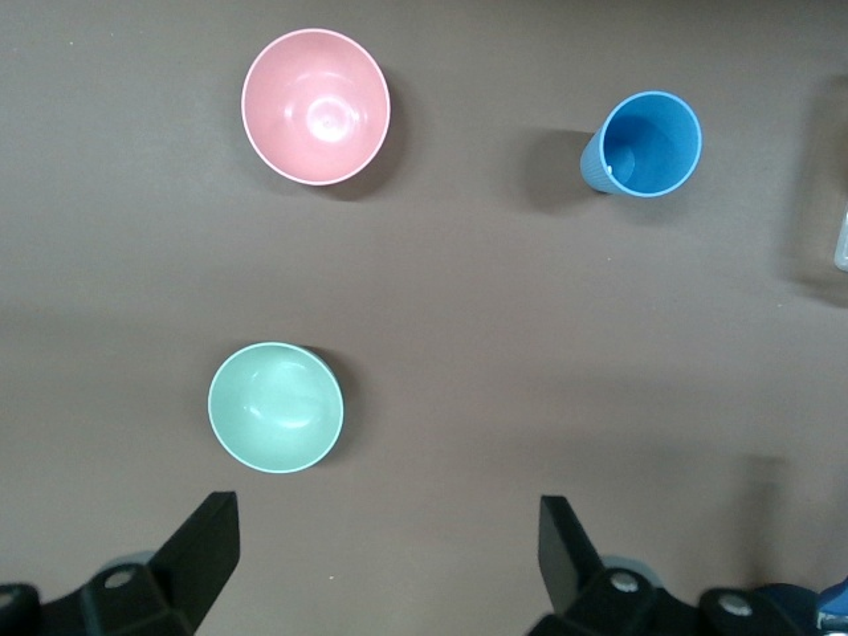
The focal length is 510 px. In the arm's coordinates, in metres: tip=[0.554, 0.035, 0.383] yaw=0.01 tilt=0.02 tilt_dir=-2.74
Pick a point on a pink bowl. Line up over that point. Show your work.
Pink bowl: at (316, 109)
Going straight down, the gripper lands at: (422, 330)
Gap right in the image ≈ -0.102 m
Gap up in the image ≈ 0.224 m
Image right, in the arm's axes = (cos(yaw), sin(yaw)) = (cos(0.01), sin(0.01)) = (1.000, 0.010)
Image up, in the arm's axes = (-sin(yaw), cos(yaw)) = (-0.010, 1.000)
Move = gap right * image right + gap up * image up = -0.102 * (1.000, 0.010) + 0.224 * (-0.010, 1.000) = (-0.104, 0.223) m
Goal = tip + move = (0.554, 0.035) + (-0.104, 0.223) = (0.450, 0.258) m
Length of the move = sqrt((-0.104)^2 + 0.223^2) = 0.246 m
Lined up to begin with (within 0.02 m)? 0.246 >= 0.02, so no
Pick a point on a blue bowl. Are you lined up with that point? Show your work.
Blue bowl: at (274, 396)
Going straight down, the gripper lands at: (422, 330)
Gap right in the image ≈ -0.160 m
Gap up in the image ≈ -0.070 m
Image right, in the arm's axes = (cos(yaw), sin(yaw)) = (cos(0.01), sin(0.01)) = (1.000, 0.010)
Image up, in the arm's axes = (-sin(yaw), cos(yaw)) = (-0.010, 1.000)
Move = gap right * image right + gap up * image up = -0.160 * (1.000, 0.010) + (-0.070) * (-0.010, 1.000) = (-0.159, -0.072) m
Goal = tip + move = (0.554, 0.035) + (-0.159, -0.072) = (0.395, -0.037) m
Length of the move = sqrt((-0.159)^2 + (-0.072)^2) = 0.175 m
Lined up (within 0.02 m)? 0.175 >= 0.02, so no
